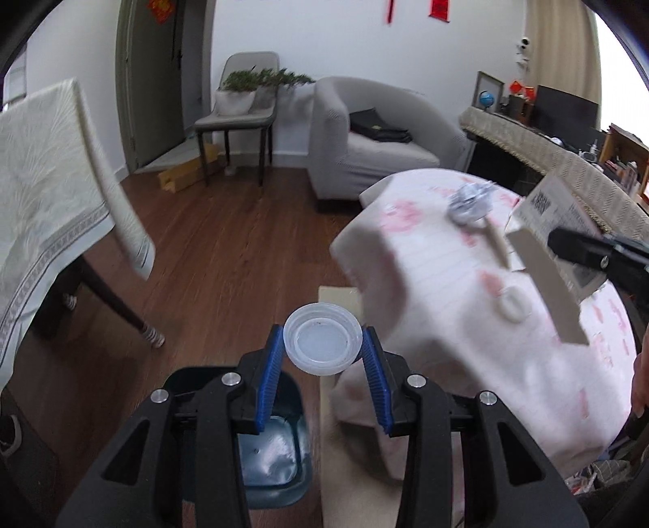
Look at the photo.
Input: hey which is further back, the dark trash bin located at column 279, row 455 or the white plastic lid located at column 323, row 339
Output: The farther one is the dark trash bin.
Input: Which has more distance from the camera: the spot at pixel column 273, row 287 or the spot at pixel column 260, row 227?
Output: The spot at pixel column 260, row 227 is farther.
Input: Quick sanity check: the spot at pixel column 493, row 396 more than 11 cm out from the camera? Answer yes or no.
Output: no
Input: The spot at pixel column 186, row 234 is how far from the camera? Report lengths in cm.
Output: 101.4 cm, roughly.
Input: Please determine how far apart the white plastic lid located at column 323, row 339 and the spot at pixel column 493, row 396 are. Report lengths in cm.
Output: roughly 8.6 cm
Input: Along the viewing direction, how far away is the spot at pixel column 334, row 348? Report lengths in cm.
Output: 12.2 cm from the camera.
